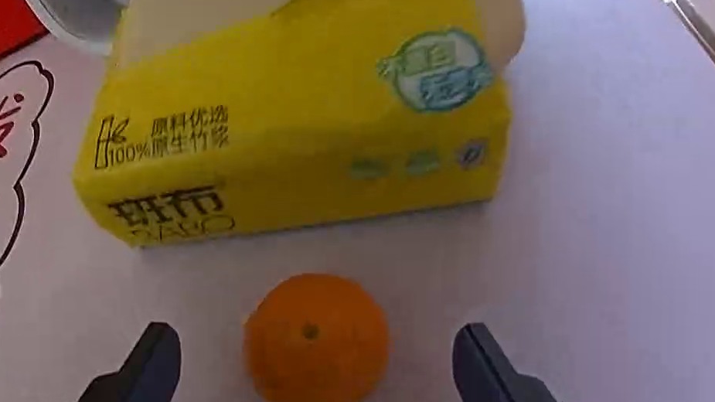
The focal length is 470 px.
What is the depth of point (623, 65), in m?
0.188
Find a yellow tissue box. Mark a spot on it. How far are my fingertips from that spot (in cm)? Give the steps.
Where the fingertips would meet: pixel (320, 334), depth: about 12.9 cm
Yellow tissue box: pixel (359, 99), depth: about 12.2 cm
Ahead = object depth - fingertip depth = 12.2 - 12.9 = -0.7 cm
Right of the fingertips: about 1.0 cm
Down from the fingertips: about -6.4 cm
Total distance = sqrt(ahead^2 + right^2 + down^2) = sqrt((-0.7)^2 + 1.0^2 + (-6.4)^2) = 6.5 cm
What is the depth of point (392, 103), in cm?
12.1
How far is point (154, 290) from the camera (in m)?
0.164
